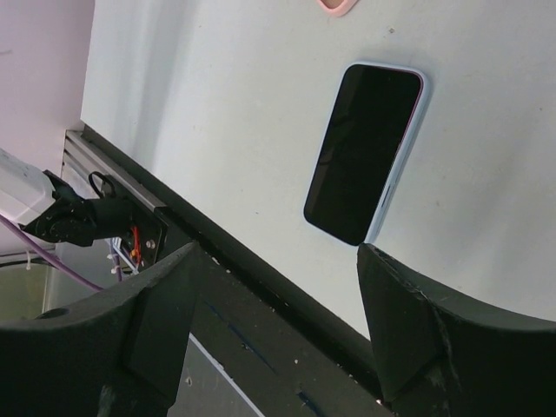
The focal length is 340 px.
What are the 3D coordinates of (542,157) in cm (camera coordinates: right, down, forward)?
(16.7, -3.4, 21.5)

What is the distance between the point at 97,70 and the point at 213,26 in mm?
322

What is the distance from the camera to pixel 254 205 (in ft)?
1.25

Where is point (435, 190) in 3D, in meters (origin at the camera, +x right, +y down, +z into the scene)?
(0.117, -0.015, 0.258)

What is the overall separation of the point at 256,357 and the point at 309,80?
0.30 metres

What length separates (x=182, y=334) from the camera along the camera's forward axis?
0.397 feet

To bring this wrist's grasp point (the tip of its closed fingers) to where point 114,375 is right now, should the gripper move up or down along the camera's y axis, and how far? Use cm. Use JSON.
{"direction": "down", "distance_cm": 1.9}

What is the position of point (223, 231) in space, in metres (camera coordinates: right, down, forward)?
(-0.072, 0.026, 0.421)

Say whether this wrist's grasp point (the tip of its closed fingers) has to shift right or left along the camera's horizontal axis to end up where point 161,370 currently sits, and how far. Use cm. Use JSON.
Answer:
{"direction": "left", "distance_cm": 3.5}

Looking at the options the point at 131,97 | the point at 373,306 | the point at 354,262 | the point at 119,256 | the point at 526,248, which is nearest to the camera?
the point at 373,306

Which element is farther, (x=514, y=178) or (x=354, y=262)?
(x=354, y=262)

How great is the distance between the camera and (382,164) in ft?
0.89

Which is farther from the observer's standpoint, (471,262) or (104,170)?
(104,170)

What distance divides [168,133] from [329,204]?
28.4 cm

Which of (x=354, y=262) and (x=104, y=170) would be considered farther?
(x=104, y=170)

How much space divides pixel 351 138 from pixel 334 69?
0.07 m

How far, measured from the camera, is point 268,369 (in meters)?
0.37

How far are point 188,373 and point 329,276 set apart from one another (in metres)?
0.29

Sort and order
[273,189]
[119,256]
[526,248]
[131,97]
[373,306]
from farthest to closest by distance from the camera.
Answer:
[119,256] > [131,97] > [273,189] > [526,248] > [373,306]

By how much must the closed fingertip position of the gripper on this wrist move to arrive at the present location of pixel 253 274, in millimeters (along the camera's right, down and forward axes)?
(-32, 58, 246)

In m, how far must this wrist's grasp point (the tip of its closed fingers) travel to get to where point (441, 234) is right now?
0.16

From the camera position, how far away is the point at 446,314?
7.2 centimetres

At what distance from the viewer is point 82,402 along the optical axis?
66 millimetres

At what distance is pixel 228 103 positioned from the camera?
0.40 metres

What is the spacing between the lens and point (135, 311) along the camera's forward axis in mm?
83

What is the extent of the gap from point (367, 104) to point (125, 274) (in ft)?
1.61

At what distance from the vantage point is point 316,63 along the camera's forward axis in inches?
12.52
